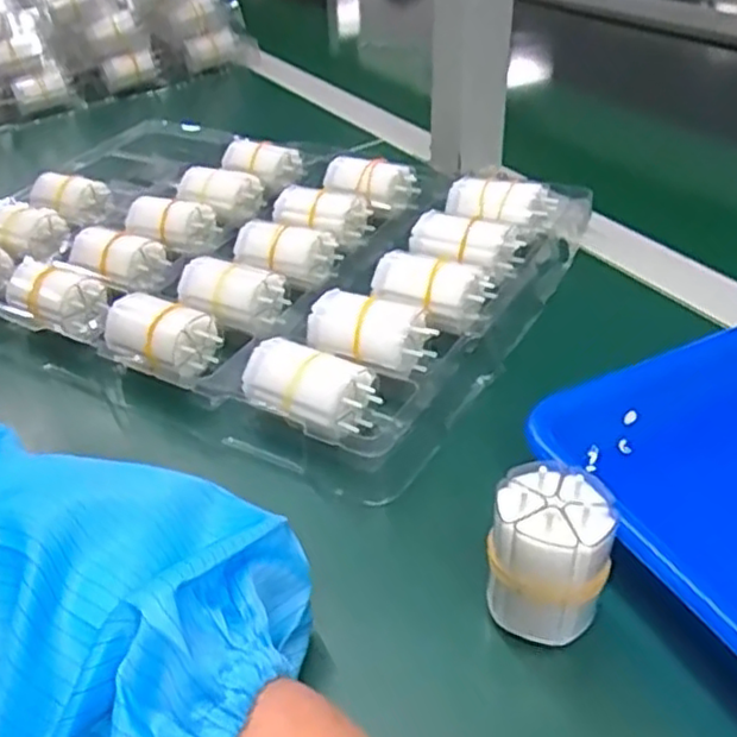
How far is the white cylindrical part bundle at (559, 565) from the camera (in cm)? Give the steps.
Edges: (551, 461), (551, 646)
Real span ≈ 6.7 cm
Span in pixels = 646 - 461 = 185 px
Focal length ≈ 770 px
Depth = focal length · real span / span in pixels = 770 · 6.7 / 185 = 27.9 cm
